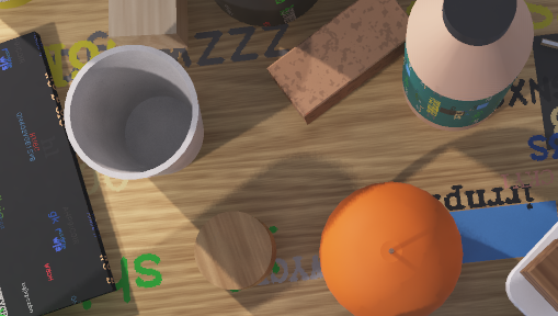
> Along the viewing direction, how far away is the cup at 134,113 in millimetres? Answer in JSON.
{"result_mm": 630}
> Check whether the distance from the camera to the point at 526,234 is below 1300mm. Answer in JSON.
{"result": true}
> Quick one: depth of the point at 421,93 in millimetres? Answer in JSON.
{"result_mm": 545}
> Estimate the distance that separates the point at 421,93 and the cup at 134,113. Answer in millimetres. Answer in JSON.
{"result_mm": 177}
> If you measured straight from the point at 8,243 to the point at 526,234 with a ruler, what would you get in millimetres? Answer in JSON.
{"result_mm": 292}
> Depth to the point at 8,243, please. Answer in millimetres. Answer in JSON.
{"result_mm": 621}
> Tell me the distance from the viewpoint to the point at 360,25. Answer in millimetres. Answer in JSON.
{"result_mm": 595}
> Tell me the distance between the camera and the point at 36,312. Answer in millimetres. Answer in JSON.
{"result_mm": 615}
